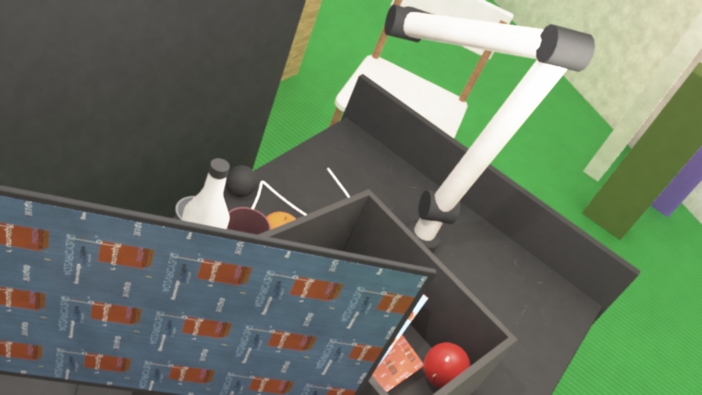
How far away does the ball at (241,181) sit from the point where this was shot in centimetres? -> 144.7
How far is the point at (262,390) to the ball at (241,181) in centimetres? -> 52.4
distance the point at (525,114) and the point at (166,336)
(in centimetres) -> 70.7
